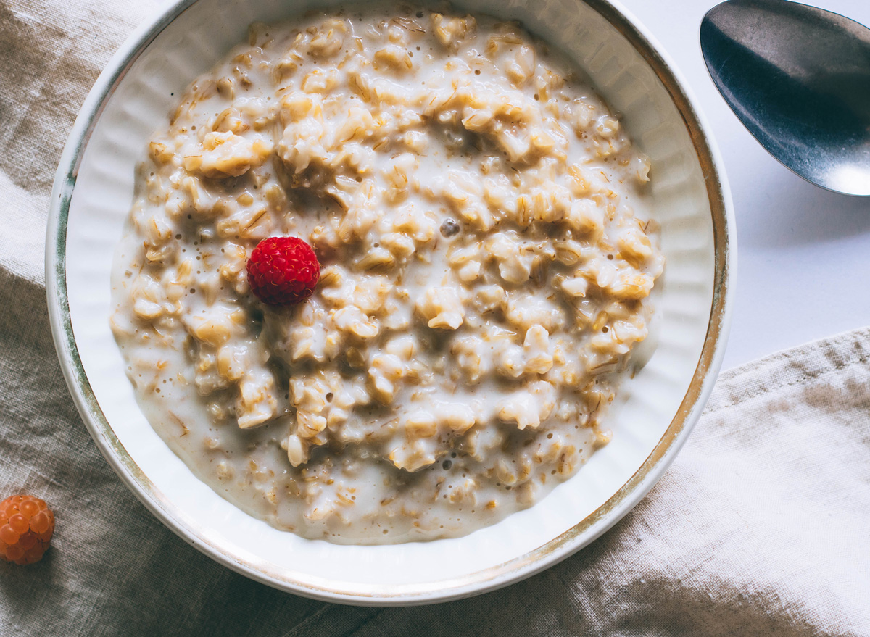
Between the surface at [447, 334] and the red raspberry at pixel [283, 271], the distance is 5.1 centimeters.
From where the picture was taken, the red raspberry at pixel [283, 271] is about 24.8 centimeters away.
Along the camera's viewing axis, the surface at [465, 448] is 27.2 centimeters out.
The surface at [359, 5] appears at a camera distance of 28.0 centimeters.
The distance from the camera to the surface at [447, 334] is 27.0 centimeters.
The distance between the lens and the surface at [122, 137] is 27.1 centimeters.
